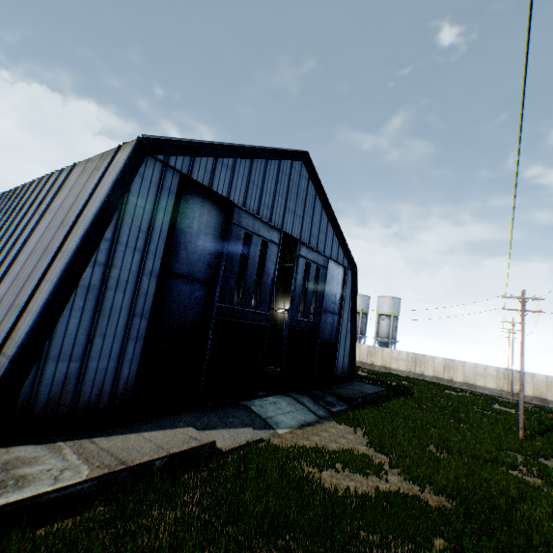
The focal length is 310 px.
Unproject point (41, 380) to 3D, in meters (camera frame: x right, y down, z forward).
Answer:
(-7.54, 3.34, 10.18)

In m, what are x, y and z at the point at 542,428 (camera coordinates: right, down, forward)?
(20.06, 11.36, 23.07)

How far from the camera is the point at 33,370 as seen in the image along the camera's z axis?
999cm

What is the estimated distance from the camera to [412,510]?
9.76m

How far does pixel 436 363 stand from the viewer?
4384 cm

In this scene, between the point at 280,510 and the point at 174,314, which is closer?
the point at 280,510

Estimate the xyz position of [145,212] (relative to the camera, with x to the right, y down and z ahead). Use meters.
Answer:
(-5.37, -2.64, 12.73)

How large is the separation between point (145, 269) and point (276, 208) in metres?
9.79

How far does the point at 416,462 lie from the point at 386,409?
9322 mm

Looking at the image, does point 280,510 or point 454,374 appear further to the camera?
point 454,374

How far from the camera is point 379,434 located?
16.2m

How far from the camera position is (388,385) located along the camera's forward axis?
33.9 meters

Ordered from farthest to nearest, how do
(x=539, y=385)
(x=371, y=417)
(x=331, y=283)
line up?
(x=539, y=385) → (x=331, y=283) → (x=371, y=417)

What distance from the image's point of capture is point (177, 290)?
14707 millimetres

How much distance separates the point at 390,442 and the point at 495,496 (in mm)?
4784

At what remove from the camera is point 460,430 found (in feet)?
61.8

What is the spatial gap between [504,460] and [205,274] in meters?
17.4

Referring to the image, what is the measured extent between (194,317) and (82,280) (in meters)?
5.66

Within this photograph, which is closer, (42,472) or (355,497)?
(42,472)

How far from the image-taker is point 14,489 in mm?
7324

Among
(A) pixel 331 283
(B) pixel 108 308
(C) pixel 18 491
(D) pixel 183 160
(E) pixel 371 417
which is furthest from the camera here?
(A) pixel 331 283

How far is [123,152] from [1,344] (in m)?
8.01

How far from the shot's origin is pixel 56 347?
1046 centimetres
